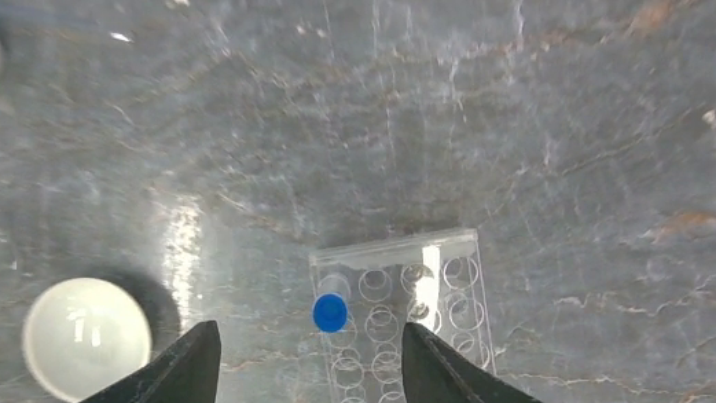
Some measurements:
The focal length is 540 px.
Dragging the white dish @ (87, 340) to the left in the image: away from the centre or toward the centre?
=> away from the centre
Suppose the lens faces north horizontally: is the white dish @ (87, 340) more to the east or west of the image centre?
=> west
